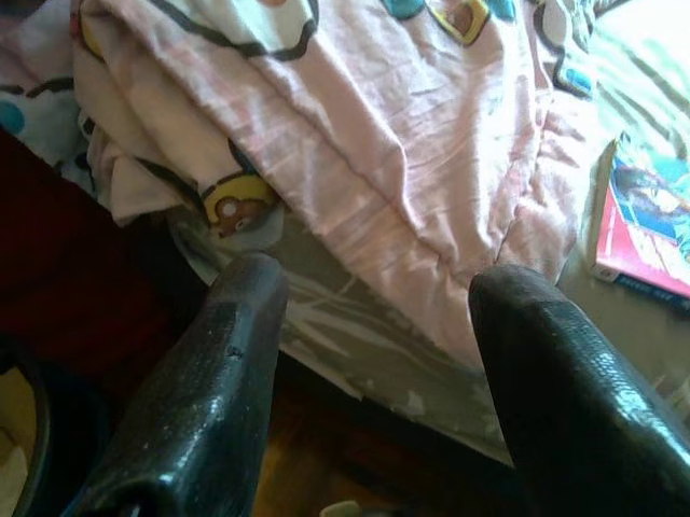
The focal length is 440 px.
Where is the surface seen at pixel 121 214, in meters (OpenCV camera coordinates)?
(-0.182, -0.033, 0.359)

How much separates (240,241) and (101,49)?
0.178 meters

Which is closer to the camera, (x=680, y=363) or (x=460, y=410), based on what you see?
(x=680, y=363)

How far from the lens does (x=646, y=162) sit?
1.193 ft

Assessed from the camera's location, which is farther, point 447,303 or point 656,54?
point 656,54

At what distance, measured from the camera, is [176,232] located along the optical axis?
1.617ft

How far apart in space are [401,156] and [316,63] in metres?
0.096

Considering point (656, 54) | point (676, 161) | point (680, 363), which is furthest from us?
point (656, 54)

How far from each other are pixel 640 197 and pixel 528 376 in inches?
13.41

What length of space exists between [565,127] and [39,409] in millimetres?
510

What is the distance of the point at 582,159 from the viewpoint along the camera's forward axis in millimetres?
348

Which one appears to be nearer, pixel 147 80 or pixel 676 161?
pixel 147 80

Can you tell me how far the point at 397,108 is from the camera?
34.9 cm

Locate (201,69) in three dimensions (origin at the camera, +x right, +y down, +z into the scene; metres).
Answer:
(-0.100, -0.131, 0.308)

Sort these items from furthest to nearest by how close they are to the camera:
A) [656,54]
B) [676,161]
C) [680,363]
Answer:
[656,54]
[676,161]
[680,363]

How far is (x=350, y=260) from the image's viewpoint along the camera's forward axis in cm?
32.9

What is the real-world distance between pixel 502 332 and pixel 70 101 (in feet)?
1.365

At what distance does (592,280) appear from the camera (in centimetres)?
30.7

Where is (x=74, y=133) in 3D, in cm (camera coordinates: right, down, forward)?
(-24.0, -10.9, 39.1)

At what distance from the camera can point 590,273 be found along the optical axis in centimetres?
30.7

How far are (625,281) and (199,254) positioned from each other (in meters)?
0.399

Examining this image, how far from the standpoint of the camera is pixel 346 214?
12.91 inches

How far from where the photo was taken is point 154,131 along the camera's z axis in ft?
1.051
